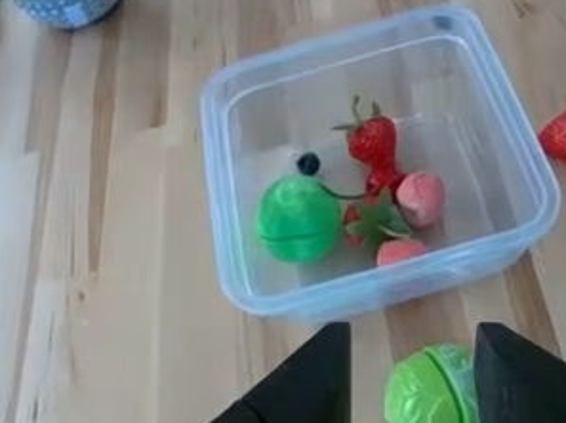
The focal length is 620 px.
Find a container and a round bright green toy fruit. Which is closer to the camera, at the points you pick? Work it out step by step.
Container: at (416, 61), depth ~ 39.7 cm
Round bright green toy fruit: at (429, 391), depth ~ 29.2 cm
Comparison: 29.2 < 39.7
Answer: round bright green toy fruit
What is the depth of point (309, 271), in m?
0.375
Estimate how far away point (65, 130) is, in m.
0.475
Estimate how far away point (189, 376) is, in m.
0.356
